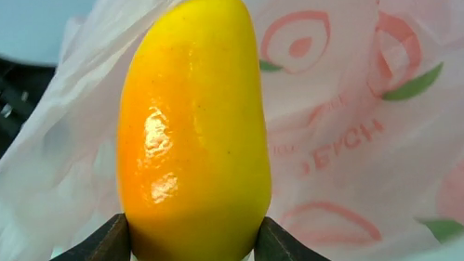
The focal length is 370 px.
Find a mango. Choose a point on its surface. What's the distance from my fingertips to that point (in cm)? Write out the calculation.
Where the fingertips would meet: at (193, 223), depth ≈ 14.9 cm
Mango: at (192, 127), depth ≈ 12.1 cm
Ahead = object depth − fingertip depth = 12.1 − 14.9 = -2.8 cm
Right of the fingertips ≈ 0.0 cm
Down from the fingertips ≈ -3.5 cm
Total distance = √(ahead² + right² + down²) = √((-2.8)² + 0.0² + (-3.5)²) = 4.5 cm
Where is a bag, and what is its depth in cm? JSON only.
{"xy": [364, 90], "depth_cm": 27.4}
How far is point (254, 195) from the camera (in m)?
0.126
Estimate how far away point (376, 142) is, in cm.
25.9
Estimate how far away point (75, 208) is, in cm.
24.2
